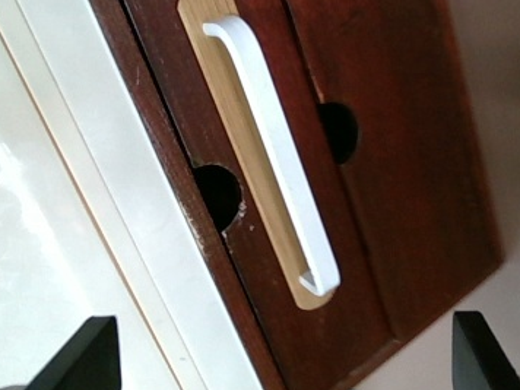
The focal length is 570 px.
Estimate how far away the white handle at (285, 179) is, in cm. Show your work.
Actual size ≈ 16.2 cm
Edge pixels: (223, 17), (329, 291)
Apparent size = sqrt((329 - 223)^2 + (291 - 17)^2) = 294 px
Distance = focal length * actual size / apparent size = 570 * 16.2 / 294 = 31.4 cm
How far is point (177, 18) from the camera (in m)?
0.28
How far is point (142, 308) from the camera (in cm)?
30.0
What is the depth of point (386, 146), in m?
0.36
